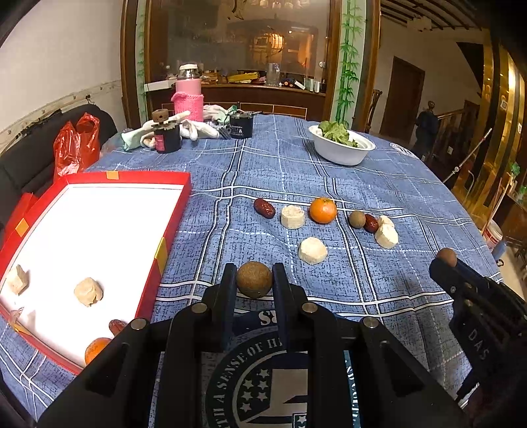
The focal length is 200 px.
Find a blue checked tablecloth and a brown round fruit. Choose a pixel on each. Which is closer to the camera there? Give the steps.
Blue checked tablecloth: pixel (263, 165), depth ~ 33.9 cm
Brown round fruit: pixel (254, 280), depth ~ 10.4 cm
Compare the depths: 10.4 < 33.9
Closer to the camera: brown round fruit
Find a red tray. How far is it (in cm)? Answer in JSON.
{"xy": [171, 224], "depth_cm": 19.4}
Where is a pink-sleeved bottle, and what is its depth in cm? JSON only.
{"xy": [188, 94], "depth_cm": 42.4}
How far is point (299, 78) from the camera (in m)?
1.04
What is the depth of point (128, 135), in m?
0.35
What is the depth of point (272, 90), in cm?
102.7
